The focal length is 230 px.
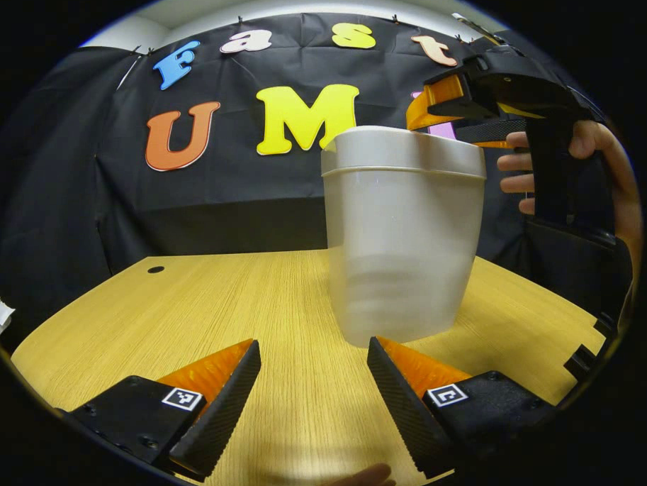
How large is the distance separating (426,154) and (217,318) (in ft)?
1.185

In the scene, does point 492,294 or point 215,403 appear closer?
point 215,403

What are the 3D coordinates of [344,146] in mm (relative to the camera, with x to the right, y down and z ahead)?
(19, -98, 187)

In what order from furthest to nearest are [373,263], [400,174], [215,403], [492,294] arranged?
[492,294], [373,263], [400,174], [215,403]

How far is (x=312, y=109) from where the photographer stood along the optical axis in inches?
23.53

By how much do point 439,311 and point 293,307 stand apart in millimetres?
220

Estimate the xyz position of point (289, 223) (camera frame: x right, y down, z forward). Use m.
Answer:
(-0.097, -0.063, 0.643)

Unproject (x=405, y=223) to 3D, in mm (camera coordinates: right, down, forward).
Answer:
(76, -21, 199)

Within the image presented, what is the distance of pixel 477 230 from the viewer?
0.721 feet

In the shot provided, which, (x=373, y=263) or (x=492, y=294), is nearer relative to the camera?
(x=373, y=263)

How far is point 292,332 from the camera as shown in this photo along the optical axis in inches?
11.10

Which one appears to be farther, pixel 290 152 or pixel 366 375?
pixel 290 152

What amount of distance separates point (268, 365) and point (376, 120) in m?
0.759

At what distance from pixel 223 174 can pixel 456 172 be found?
612mm

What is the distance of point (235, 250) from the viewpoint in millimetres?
642

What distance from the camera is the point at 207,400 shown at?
65 millimetres

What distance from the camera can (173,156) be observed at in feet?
1.869

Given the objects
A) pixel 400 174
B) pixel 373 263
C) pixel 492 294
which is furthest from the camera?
pixel 492 294

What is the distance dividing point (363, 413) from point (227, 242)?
611 mm

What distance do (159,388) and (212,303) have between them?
31.6cm

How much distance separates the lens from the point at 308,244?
26.02 inches

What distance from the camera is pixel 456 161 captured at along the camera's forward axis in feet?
0.600

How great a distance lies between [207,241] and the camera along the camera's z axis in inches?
24.70
